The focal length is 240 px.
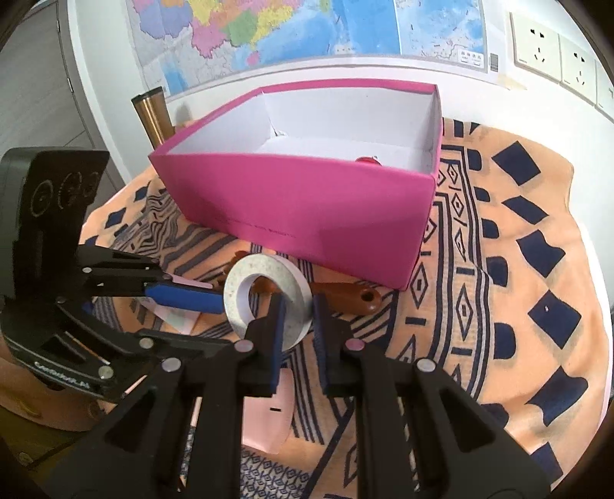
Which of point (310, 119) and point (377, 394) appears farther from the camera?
point (310, 119)

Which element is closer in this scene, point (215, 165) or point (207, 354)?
point (207, 354)

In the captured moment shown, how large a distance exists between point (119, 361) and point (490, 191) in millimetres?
380

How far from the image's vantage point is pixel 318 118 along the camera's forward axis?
34.5 centimetres

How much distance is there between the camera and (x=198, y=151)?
11.41 inches

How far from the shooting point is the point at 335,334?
8.7 centimetres

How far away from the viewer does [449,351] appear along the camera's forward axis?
125mm

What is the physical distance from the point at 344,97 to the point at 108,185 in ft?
4.836

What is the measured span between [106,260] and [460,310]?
26.9 centimetres

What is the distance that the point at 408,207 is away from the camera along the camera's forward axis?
0.114m

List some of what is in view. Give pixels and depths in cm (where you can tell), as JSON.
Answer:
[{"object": "white tape roll", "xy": [268, 301]}, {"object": "patterned cloth", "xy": [499, 269], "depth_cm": 15.1}, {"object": "pink box", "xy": [307, 204], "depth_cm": 15.3}]

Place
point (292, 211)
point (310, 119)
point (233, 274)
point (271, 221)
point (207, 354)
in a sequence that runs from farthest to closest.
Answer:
point (310, 119) → point (271, 221) → point (292, 211) → point (233, 274) → point (207, 354)

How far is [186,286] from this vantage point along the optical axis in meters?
0.145

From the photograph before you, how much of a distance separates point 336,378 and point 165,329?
0.179 meters

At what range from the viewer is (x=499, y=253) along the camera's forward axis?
0.161 metres

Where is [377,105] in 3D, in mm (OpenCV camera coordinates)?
(113, -191, 280)

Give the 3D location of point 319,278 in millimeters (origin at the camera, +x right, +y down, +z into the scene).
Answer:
(19, 31, 195)

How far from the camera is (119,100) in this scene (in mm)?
693
